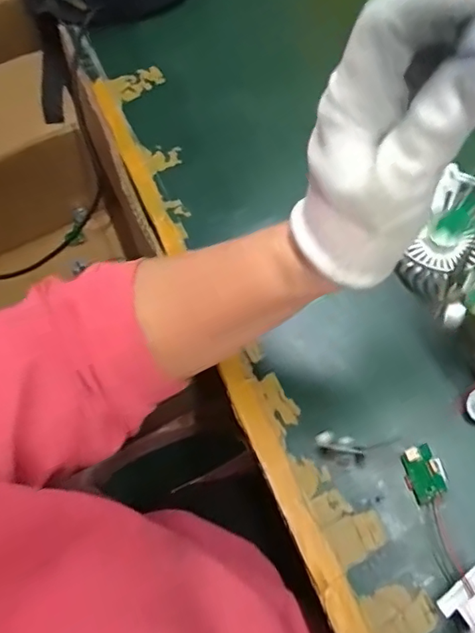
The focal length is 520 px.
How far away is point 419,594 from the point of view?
0.968 feet

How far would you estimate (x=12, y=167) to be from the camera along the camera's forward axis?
71.1 centimetres

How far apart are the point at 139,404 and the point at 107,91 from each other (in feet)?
1.113

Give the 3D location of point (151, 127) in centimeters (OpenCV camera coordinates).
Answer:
(-7.9, -18.2, 49.1)

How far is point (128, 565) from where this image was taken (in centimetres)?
28.3

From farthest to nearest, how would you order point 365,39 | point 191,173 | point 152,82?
point 152,82 > point 191,173 > point 365,39

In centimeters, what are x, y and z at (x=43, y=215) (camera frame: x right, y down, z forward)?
(-26.5, -15.1, 78.3)

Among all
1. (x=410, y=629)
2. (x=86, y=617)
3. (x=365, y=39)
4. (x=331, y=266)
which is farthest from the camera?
(x=410, y=629)

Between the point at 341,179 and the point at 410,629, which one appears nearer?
the point at 341,179

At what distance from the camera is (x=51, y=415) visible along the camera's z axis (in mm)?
305

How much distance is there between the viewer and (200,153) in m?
0.466

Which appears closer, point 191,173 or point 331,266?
point 331,266

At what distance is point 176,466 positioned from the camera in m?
0.790

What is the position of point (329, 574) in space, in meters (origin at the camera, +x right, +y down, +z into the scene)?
(0.055, 0.142, 0.308)

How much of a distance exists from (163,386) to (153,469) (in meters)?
0.484

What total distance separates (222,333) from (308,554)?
139mm

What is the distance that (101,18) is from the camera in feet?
1.855

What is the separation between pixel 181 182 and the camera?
470 mm

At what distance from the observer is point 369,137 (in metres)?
0.179

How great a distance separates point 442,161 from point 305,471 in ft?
0.731

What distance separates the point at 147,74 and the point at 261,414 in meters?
0.369

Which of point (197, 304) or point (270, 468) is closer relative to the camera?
point (197, 304)

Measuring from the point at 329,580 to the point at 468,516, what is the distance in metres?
0.122
